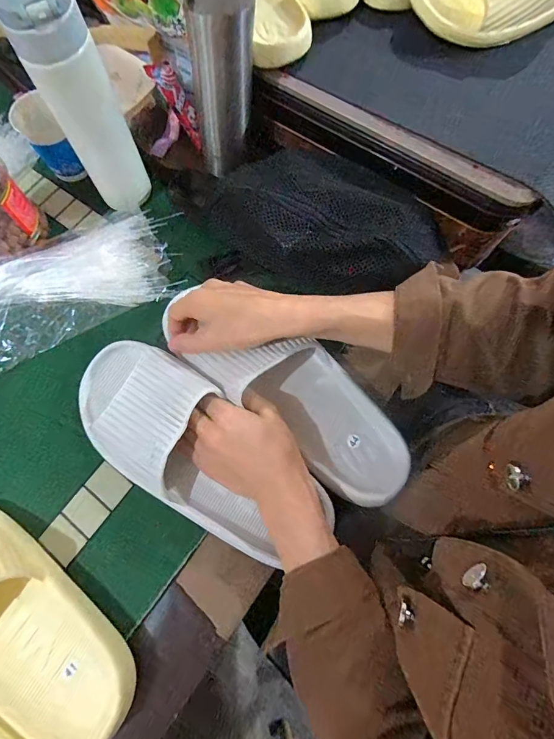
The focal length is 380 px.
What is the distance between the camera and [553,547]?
0.230 m

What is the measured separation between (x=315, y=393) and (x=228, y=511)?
0.457ft

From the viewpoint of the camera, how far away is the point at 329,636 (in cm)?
28.8

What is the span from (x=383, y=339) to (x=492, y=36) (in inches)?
14.28

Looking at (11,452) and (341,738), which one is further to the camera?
(11,452)

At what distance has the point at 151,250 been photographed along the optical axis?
0.428 m

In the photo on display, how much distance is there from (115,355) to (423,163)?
374mm

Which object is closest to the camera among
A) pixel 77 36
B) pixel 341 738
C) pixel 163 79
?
pixel 341 738

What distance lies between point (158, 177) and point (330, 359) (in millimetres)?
329

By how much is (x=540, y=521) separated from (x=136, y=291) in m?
0.399

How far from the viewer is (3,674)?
1.021ft

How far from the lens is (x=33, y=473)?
375mm

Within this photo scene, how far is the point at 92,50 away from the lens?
1.027 feet

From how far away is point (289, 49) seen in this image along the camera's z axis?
388 millimetres

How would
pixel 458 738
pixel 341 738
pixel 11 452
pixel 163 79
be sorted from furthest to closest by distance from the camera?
pixel 163 79
pixel 11 452
pixel 341 738
pixel 458 738

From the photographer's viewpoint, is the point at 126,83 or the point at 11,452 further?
the point at 126,83

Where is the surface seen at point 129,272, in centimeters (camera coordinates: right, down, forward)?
(-16.7, -11.0, 41.3)

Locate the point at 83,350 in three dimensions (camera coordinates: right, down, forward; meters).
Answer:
(-0.217, -0.022, 0.410)

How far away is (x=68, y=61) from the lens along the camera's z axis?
11.95 inches

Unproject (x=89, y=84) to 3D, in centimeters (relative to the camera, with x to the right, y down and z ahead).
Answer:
(-17.7, -26.9, 33.2)

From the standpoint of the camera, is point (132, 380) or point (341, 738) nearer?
point (341, 738)

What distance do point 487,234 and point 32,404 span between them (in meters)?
0.522

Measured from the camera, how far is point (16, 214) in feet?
1.308
